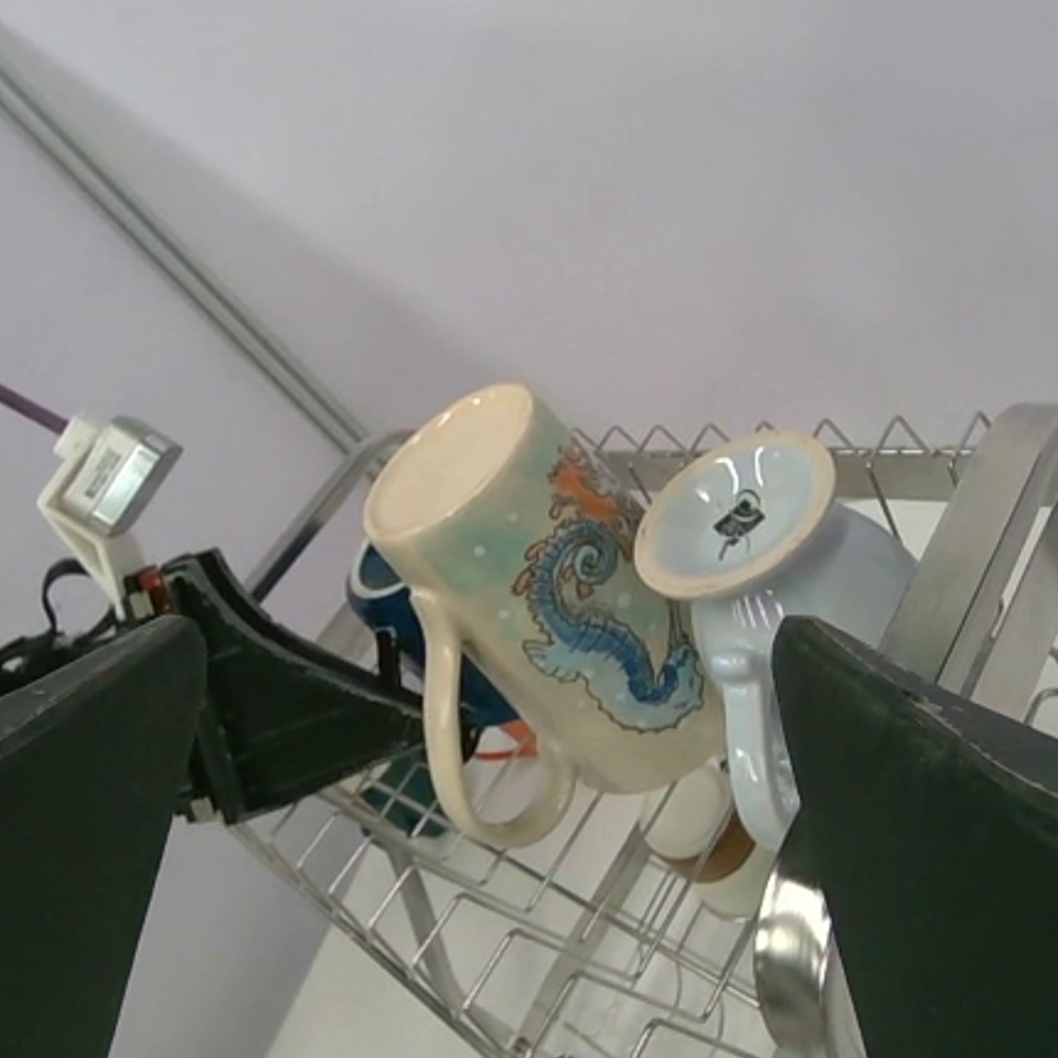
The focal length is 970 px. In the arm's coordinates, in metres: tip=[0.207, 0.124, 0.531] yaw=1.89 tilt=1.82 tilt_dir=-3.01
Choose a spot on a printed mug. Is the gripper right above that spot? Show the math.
Printed mug: at (505, 527)
Spot straight below the gripper: (820, 989)
Error right in the picture: about -0.038 m
Error up in the picture: about 0.137 m
Picture right, in the arm's axes = (cos(yaw), sin(yaw)) = (cos(1.89), sin(1.89)) = (-0.314, 0.949)
Picture up, in the arm's axes = (-sin(yaw), cos(yaw)) = (-0.949, -0.314)
Move = error right * picture right + error up * picture up = -0.038 * (-0.314, 0.949) + 0.137 * (-0.949, -0.314) = (-0.118, -0.079) m
Target = tip + move = (0.207, 0.124) + (-0.118, -0.079) = (0.089, 0.045) m
Length of the move = sqrt((-0.118)^2 + (-0.079)^2) = 0.142 m
Lined up (within 0.02 m)? 0.142 >= 0.02, so no
